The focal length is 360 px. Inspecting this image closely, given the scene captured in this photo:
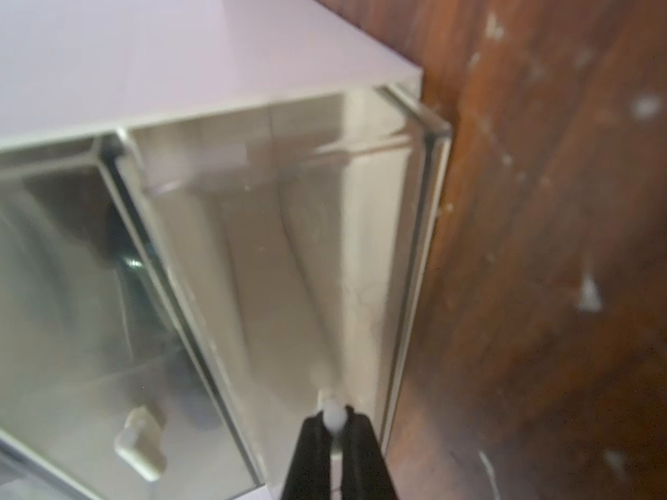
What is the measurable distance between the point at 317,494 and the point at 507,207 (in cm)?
5.8

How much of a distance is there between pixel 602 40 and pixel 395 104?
33 millimetres

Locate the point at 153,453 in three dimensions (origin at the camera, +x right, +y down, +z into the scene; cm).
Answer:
(-5.3, 5.6, 10.6)

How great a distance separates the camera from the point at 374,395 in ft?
0.409

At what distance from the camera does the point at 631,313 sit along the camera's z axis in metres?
0.043

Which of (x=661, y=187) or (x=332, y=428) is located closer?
(x=661, y=187)

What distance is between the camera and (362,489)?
0.229 ft

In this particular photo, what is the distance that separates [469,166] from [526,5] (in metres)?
0.023

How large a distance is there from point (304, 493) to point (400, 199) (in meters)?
0.055

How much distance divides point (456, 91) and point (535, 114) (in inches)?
0.60

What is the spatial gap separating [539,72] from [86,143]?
0.215ft

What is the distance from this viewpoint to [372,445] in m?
0.082

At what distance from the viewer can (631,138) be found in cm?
3.8

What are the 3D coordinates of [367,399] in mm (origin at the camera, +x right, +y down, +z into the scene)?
(11, 47, 125)

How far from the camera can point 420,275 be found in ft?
0.291

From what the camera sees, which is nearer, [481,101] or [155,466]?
[481,101]

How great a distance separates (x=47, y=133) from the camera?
5.0 centimetres

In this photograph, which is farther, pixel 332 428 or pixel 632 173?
pixel 332 428

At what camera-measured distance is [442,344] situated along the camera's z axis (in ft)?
0.292

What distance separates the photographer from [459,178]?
0.211 ft

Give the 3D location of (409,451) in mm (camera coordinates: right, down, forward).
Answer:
(28, 70, 138)
